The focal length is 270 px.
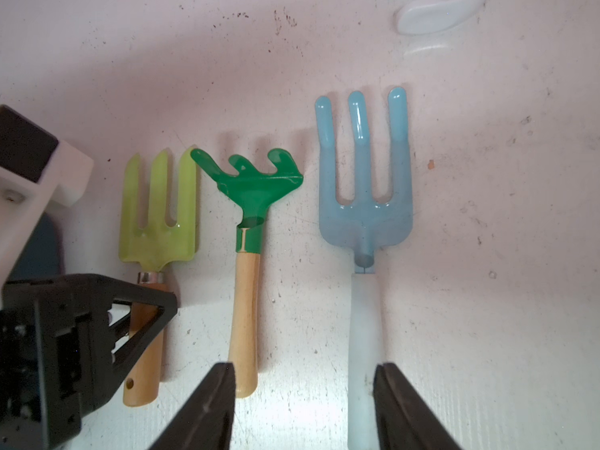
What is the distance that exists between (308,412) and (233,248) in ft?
0.405

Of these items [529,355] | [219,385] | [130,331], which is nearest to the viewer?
[219,385]

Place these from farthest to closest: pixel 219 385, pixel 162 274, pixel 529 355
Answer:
1. pixel 162 274
2. pixel 529 355
3. pixel 219 385

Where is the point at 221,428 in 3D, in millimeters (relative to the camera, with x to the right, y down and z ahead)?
(-24, 58, 83)

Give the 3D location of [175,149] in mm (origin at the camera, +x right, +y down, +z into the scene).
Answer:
(-110, -62, 244)

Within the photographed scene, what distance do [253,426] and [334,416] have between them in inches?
2.36

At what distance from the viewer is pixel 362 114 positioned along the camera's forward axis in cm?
19.0

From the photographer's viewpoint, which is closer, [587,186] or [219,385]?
[219,385]

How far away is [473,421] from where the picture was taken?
6.35 inches

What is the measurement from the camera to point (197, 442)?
0.218 ft

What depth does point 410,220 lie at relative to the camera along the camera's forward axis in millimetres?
175

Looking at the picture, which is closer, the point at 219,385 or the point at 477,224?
the point at 219,385

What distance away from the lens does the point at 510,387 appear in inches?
6.23

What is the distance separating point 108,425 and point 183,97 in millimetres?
267

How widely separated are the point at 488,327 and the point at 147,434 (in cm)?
26.3

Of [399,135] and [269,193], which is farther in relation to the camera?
[269,193]

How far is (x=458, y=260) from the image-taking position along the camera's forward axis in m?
0.174

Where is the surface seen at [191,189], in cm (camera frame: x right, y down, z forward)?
(-9.0, -2.8, 23.0)

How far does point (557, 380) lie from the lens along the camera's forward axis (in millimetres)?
153

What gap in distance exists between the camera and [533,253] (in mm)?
163

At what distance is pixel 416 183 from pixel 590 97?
11.8 cm

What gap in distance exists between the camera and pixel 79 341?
0.144 m

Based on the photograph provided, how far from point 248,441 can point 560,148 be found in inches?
11.15
